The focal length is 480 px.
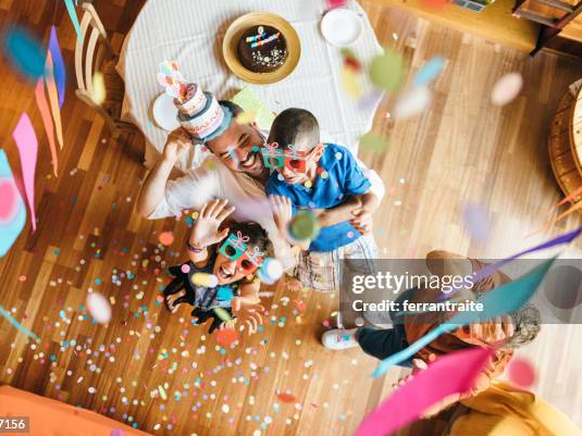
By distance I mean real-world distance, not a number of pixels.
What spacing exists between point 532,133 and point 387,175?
88 centimetres

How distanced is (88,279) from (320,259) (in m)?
1.24

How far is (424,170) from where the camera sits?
2686mm

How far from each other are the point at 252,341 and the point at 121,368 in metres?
0.67

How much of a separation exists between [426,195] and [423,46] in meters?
0.87

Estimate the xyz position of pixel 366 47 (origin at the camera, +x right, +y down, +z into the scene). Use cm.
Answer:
(32, -73, 206)

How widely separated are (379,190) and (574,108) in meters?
1.18

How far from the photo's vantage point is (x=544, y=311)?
8.39 ft

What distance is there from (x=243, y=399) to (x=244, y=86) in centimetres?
151

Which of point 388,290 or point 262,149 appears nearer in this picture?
point 262,149

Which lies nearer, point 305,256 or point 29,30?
point 305,256

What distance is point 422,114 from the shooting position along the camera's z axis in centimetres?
273

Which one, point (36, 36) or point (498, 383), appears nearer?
point (498, 383)

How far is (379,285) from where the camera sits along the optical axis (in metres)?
2.32

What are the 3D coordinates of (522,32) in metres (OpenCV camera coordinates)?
(1.33, -1.07, 2.79)

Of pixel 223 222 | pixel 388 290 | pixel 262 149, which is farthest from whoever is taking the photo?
pixel 388 290

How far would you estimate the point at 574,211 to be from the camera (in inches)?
105

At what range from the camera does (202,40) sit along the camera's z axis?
6.64ft

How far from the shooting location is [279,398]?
241 cm

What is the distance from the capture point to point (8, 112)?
2590 mm

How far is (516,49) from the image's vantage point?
9.31 ft

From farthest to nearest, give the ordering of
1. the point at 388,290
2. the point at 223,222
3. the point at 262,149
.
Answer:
the point at 388,290, the point at 223,222, the point at 262,149

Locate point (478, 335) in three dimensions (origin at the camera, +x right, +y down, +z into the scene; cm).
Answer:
(63, 39, 163)
